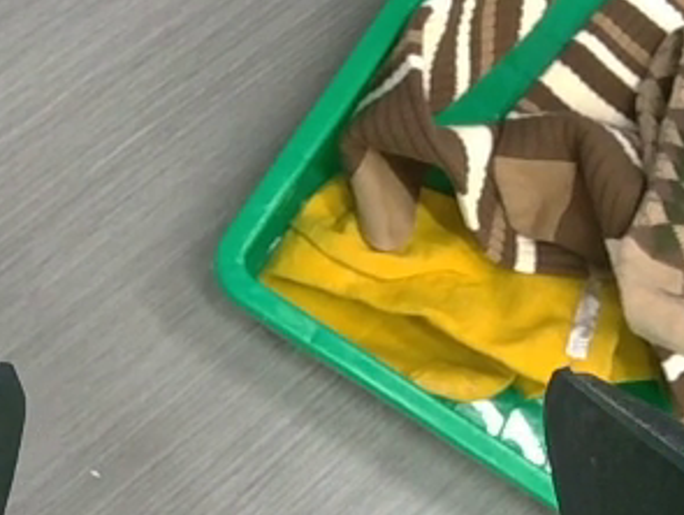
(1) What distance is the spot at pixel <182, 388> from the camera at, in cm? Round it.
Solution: That's 39 cm.
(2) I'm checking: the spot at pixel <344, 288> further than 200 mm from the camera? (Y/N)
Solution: Y
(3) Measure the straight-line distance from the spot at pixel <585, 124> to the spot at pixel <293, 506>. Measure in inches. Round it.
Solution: Best guess: 8 in.
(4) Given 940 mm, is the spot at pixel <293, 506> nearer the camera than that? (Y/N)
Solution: Y
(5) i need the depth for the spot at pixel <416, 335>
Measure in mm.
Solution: 402 mm.
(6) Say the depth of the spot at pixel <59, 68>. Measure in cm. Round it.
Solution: Its depth is about 41 cm.
